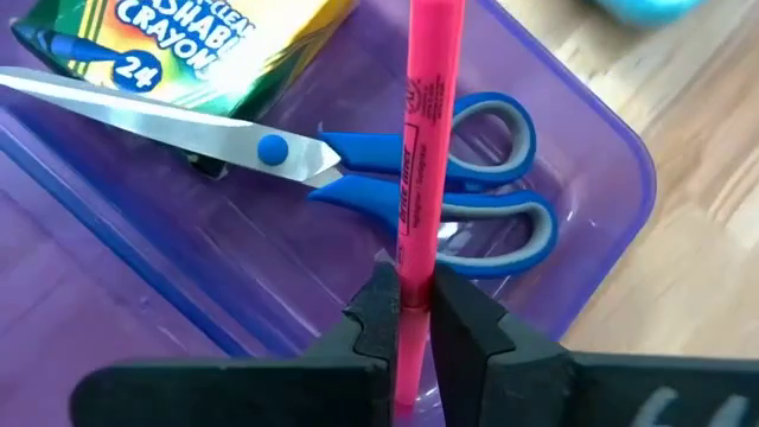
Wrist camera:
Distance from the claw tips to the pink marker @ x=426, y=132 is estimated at 0.049m.
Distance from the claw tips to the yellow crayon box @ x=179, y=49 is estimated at 0.115m.
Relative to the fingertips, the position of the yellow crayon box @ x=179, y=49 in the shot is higher.
